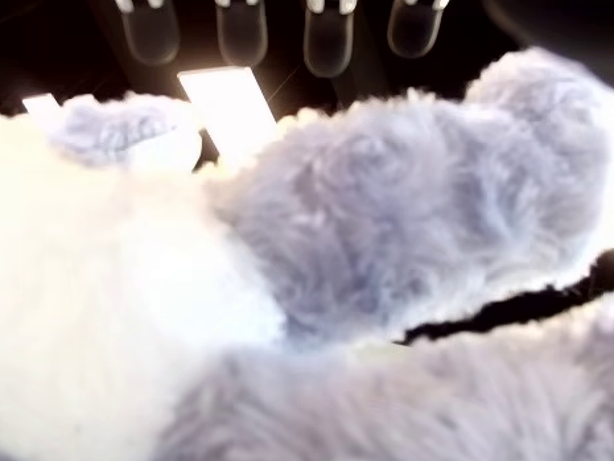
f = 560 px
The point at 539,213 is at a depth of 83 mm.
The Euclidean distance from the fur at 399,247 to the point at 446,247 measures 7 mm.
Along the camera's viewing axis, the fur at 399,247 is 82 mm out.
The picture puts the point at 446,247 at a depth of 83 mm.
